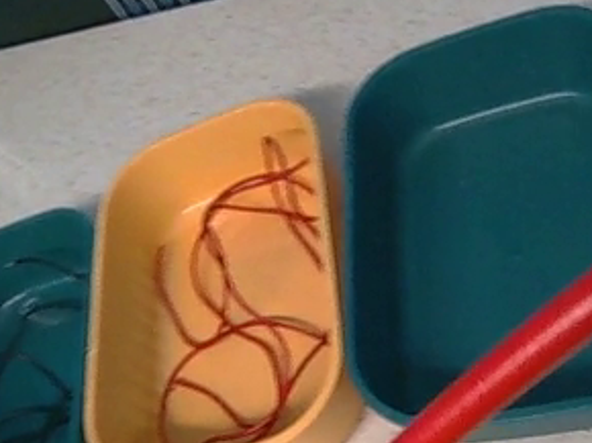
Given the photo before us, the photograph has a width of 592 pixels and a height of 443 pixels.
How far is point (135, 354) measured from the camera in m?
0.518

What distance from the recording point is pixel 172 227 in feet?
1.927

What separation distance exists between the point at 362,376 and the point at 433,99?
0.675ft

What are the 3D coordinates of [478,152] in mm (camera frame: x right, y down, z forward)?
(116, -43, 515)

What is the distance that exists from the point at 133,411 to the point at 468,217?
240mm

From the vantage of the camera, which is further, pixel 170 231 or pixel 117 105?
pixel 117 105

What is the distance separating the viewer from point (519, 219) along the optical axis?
0.475m

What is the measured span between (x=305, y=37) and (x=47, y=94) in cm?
27.8

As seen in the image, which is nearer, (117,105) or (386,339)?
(386,339)

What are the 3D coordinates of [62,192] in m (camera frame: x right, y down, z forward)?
(-0.201, -0.024, 0.694)

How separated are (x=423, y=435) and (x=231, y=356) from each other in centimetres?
46.1

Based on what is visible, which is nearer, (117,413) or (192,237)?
(117,413)

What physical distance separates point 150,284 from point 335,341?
0.195 metres

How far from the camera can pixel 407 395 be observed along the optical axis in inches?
17.27

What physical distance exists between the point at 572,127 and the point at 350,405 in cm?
21.9

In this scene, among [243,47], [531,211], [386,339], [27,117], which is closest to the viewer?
[386,339]

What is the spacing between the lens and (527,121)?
0.510 metres

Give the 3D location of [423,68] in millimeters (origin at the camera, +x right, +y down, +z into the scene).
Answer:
(79, -93, 504)

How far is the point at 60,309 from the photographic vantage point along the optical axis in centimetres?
61.1

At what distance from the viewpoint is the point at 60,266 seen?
0.615 metres

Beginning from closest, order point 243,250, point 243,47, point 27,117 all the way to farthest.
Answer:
point 243,250
point 243,47
point 27,117

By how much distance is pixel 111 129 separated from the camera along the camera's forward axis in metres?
0.709

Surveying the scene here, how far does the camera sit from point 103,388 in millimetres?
477
